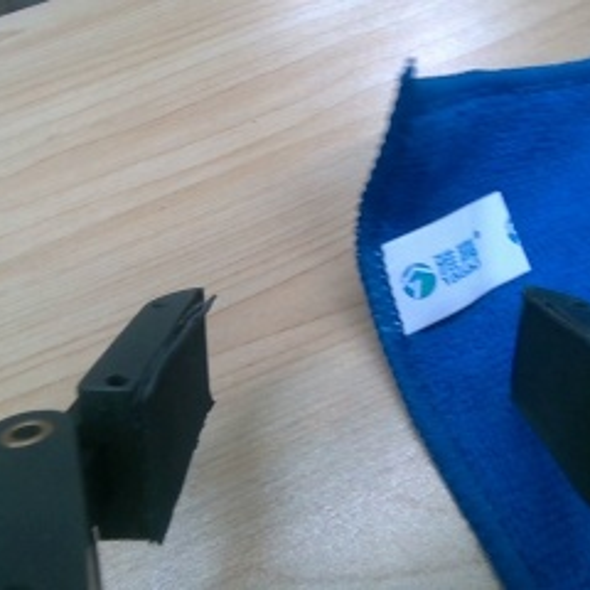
**Question:** Hey, can you tell me if the small white label is wider than 0.9 centimetres?
**Answer:** Yes.

**Question:** what sideways direction should the small white label move in to be centred in the image horizontally?
**Answer:** left

